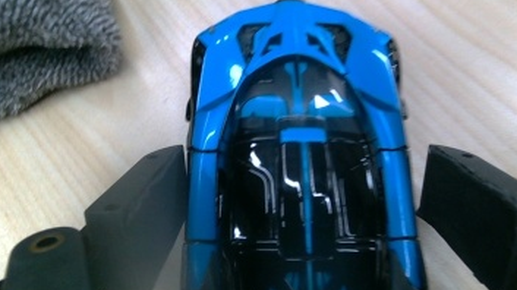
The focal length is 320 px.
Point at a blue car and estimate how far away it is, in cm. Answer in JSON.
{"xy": [303, 251], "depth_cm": 6.4}
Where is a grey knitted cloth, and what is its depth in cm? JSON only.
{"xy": [43, 31], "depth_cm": 10.0}
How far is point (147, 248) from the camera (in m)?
0.067
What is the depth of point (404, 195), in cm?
8.7
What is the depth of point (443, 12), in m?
0.138
